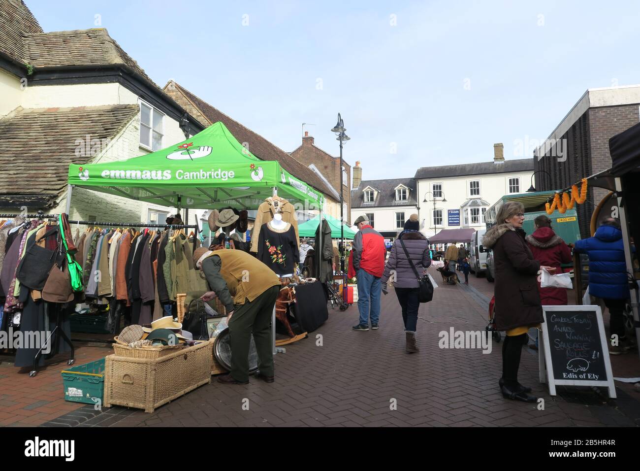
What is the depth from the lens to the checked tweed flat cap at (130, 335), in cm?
448.4
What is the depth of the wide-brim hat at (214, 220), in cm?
618.4
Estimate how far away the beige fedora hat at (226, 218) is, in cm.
620.7
